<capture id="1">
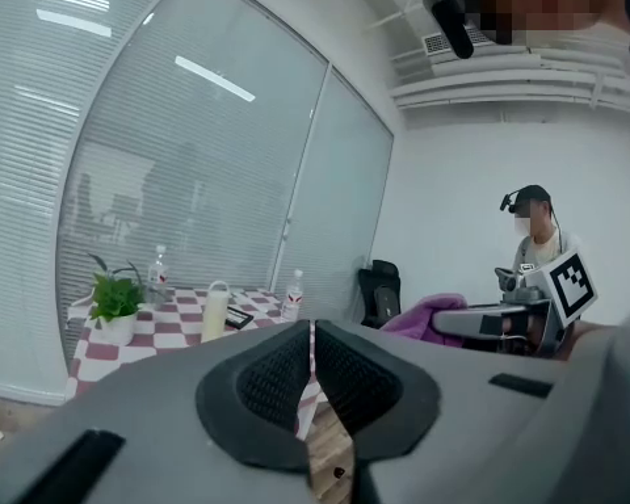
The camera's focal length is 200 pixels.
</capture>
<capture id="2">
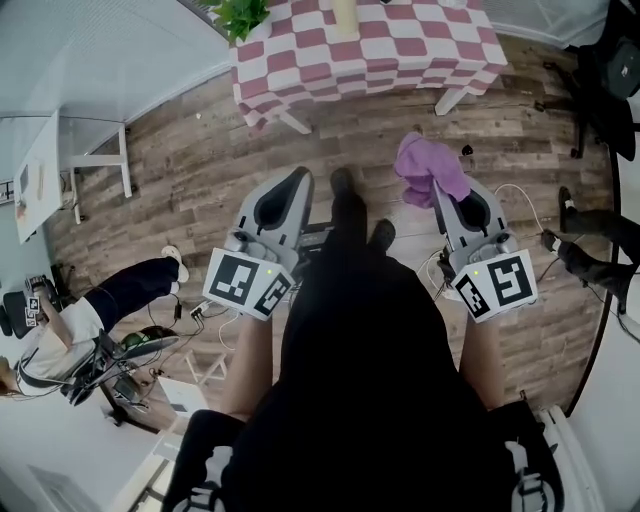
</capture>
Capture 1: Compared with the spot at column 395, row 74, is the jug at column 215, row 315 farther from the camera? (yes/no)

No.

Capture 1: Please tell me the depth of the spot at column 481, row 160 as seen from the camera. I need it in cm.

140.8 centimeters or so.

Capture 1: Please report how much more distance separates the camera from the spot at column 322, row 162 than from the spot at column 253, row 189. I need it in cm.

27.0 centimeters farther.

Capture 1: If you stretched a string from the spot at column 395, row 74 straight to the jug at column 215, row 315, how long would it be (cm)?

Close to 278.6 centimeters.

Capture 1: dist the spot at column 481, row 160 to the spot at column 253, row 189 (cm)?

They're about 199.5 centimeters apart.

